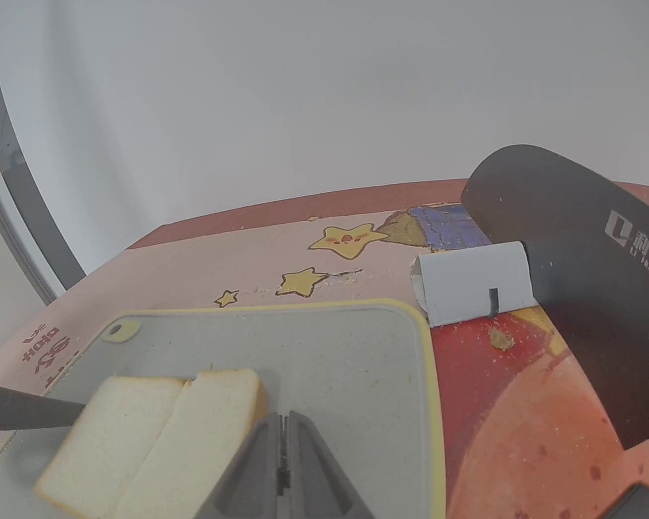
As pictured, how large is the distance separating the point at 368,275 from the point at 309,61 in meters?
0.303

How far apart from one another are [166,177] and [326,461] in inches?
22.48

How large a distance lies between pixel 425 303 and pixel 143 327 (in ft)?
0.649

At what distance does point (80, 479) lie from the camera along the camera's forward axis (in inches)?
2.08

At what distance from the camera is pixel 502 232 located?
12.7cm

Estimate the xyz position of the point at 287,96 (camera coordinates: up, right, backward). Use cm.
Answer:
(22.9, -4.5, -33.0)

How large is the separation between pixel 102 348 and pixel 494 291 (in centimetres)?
26.3

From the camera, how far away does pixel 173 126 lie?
0.400 m

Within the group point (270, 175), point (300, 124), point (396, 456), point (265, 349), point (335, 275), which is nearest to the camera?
point (396, 456)

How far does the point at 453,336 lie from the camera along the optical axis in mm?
109

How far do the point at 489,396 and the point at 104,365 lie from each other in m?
0.226

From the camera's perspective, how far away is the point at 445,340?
0.108 metres

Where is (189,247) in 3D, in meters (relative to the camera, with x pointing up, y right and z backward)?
(0.019, -0.184, -0.323)

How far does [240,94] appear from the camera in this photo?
0.344 m

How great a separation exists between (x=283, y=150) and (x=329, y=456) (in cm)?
38.8

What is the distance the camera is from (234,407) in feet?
0.284

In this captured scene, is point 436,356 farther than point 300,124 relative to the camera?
No

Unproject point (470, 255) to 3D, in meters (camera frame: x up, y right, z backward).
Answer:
(0.003, 0.068, -0.114)

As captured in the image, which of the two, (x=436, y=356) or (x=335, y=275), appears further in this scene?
(x=335, y=275)

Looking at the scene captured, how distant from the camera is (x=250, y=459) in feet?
0.195

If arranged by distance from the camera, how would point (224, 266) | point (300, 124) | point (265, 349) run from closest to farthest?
1. point (265, 349)
2. point (224, 266)
3. point (300, 124)

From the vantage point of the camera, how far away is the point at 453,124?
0.289 metres

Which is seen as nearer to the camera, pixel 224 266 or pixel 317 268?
pixel 317 268
